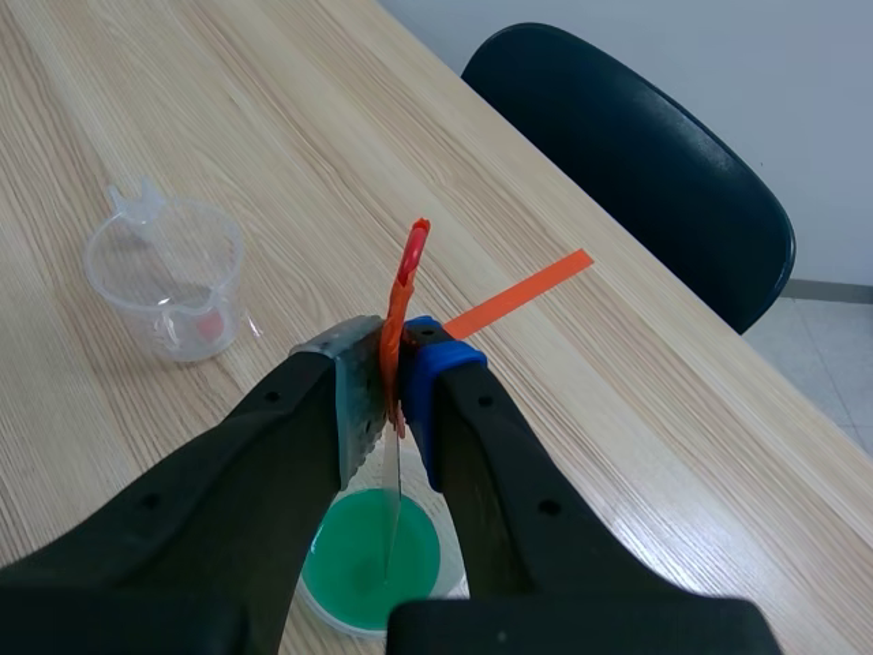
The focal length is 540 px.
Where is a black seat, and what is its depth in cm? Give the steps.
Location: (641, 156)
Opposite edges: (505, 30), (783, 286)
Size in pixels = √((783 − 505)² + (286 − 30)²) = 378 px
Physical size ≈ 40.9 cm
Depth = focal length × physical size ÷ size in pixels = 540 × 40.9 ÷ 378 = 58.4 cm
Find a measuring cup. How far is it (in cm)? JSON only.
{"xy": [165, 259], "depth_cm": 41.8}
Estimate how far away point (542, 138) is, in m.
0.615
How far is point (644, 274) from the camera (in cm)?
51.9
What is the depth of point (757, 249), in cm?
50.2
